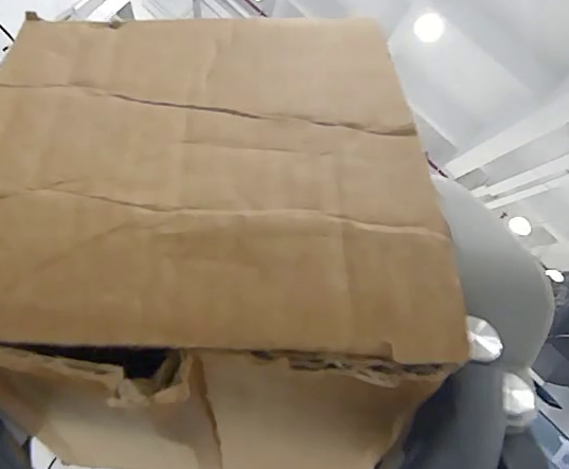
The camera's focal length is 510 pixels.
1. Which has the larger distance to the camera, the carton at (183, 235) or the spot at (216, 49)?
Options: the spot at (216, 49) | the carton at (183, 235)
the spot at (216, 49)
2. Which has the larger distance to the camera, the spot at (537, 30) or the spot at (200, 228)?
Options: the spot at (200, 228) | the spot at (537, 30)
the spot at (537, 30)
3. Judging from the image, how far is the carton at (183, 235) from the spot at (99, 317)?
17 mm
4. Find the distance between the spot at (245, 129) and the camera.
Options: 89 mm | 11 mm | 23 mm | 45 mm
89 mm
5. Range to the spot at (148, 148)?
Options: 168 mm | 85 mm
85 mm
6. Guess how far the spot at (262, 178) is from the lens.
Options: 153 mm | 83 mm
83 mm
